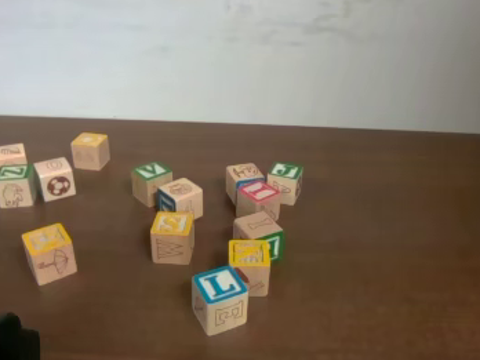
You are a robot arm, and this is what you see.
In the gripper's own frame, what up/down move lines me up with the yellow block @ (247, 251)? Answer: down by 0.121m
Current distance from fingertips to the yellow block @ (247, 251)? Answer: 0.244m
